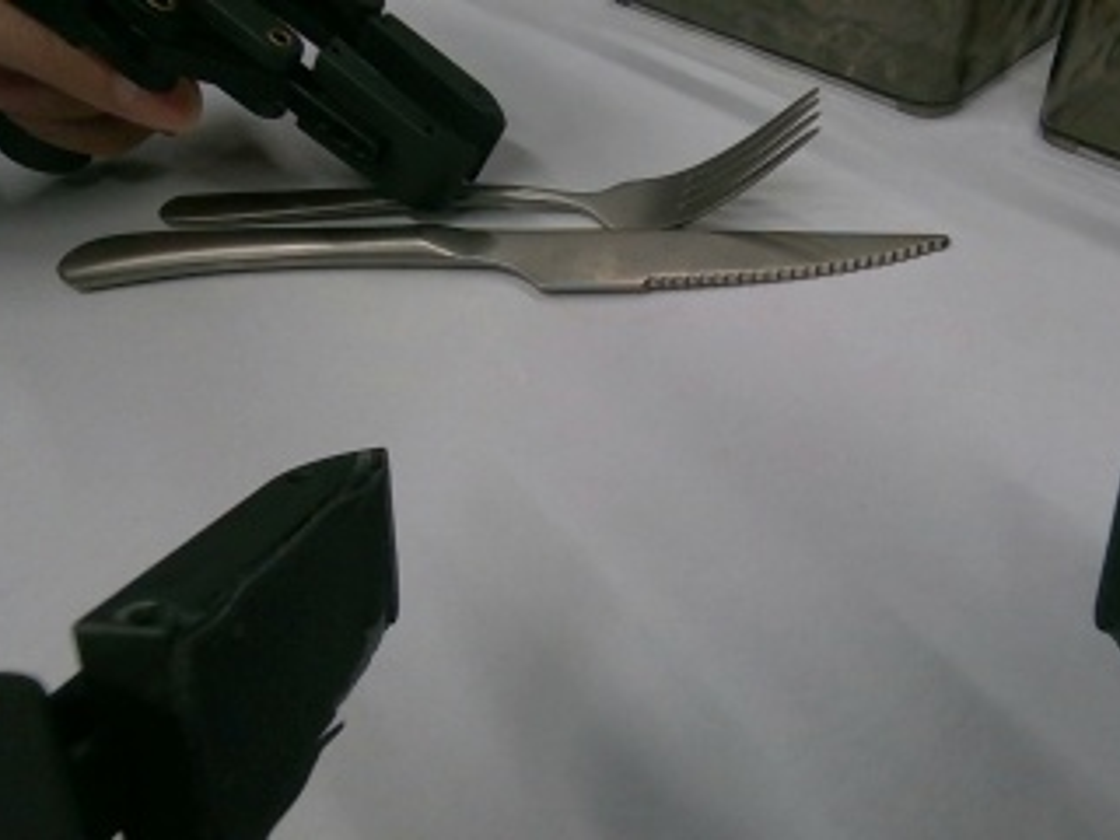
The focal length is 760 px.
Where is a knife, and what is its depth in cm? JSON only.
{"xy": [568, 260], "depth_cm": 18.5}
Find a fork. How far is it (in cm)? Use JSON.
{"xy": [656, 201], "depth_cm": 19.5}
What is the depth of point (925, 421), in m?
0.147
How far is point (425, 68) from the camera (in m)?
0.193
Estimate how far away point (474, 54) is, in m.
0.267
